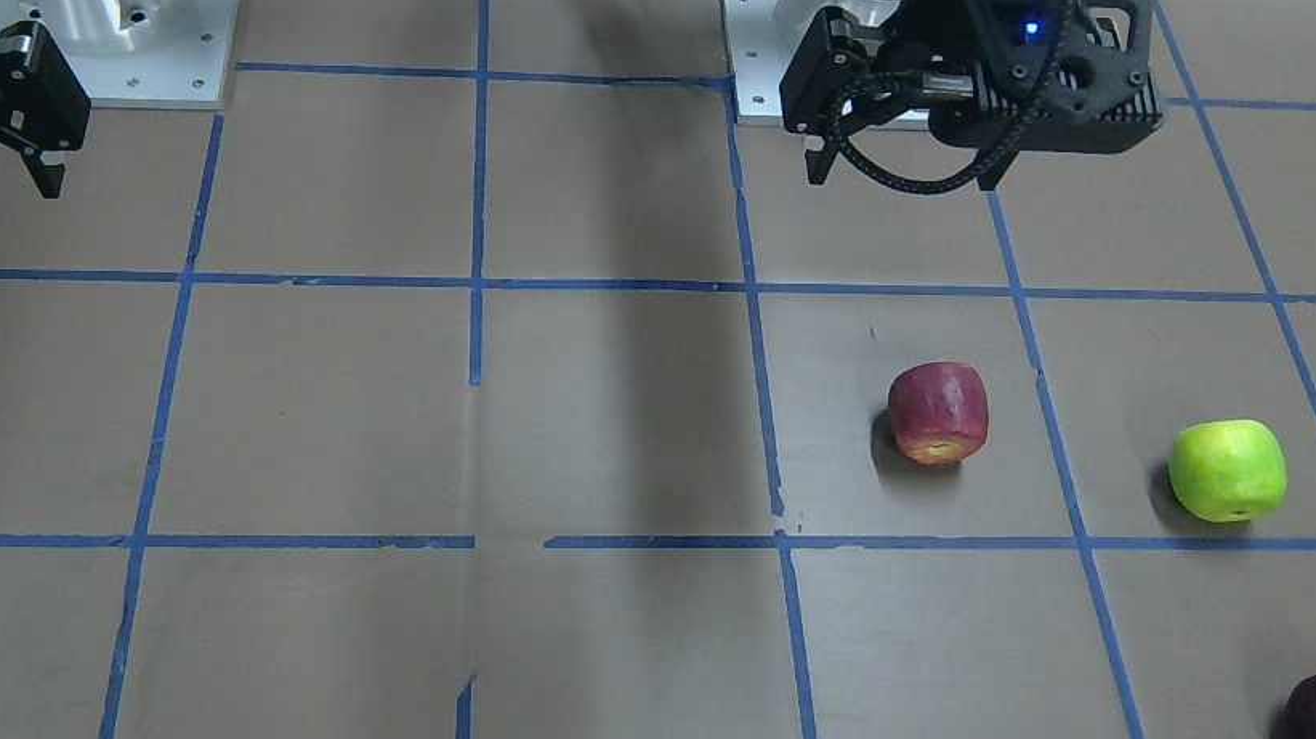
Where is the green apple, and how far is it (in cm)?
(1220, 470), 84.0 cm
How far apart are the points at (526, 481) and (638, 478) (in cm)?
8.9
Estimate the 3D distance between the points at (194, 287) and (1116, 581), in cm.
78.3
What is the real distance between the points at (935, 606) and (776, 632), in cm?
12.5
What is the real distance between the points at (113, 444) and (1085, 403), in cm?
79.6
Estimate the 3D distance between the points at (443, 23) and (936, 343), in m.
0.572
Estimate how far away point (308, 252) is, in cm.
98.2
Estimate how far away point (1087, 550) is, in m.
0.870
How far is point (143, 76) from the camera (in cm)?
105.5
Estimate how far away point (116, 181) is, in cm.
100.4
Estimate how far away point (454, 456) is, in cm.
88.8
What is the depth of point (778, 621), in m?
0.831
